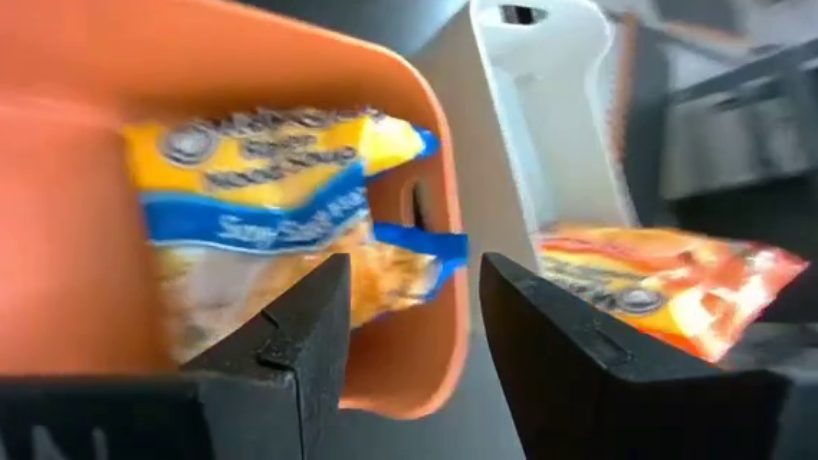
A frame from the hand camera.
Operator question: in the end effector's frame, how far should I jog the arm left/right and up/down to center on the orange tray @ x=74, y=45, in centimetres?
You'd move 11.7 centimetres to the left and 4.9 centimetres up.

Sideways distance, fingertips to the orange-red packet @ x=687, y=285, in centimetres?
Estimate: 13.5 centimetres to the right.

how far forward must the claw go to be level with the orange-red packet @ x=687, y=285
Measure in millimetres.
Approximately 97 millimetres.

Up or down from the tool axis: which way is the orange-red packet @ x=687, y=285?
It's down in the gripper's frame.

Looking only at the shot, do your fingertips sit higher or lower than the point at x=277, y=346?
In the shot, the fingertips appear higher than the point at x=277, y=346.

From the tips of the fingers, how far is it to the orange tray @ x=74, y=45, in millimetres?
Looks like 147 millimetres.

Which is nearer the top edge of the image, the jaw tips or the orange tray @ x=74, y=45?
The orange tray @ x=74, y=45 is nearer the top of the image than the jaw tips.

